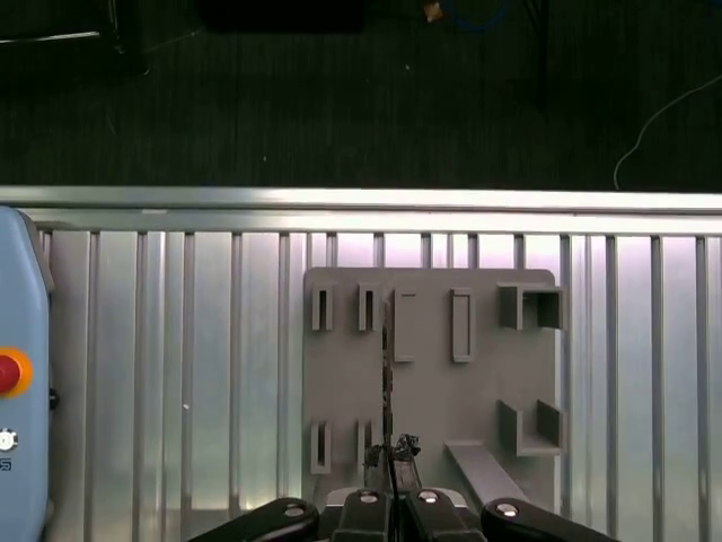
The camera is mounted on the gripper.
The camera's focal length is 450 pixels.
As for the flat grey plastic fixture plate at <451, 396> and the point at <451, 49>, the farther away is the point at <451, 49>.
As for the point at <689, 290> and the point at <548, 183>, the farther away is the point at <548, 183>.
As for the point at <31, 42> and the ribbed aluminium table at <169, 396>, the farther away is the point at <31, 42>.
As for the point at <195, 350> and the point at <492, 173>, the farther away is the point at <492, 173>.
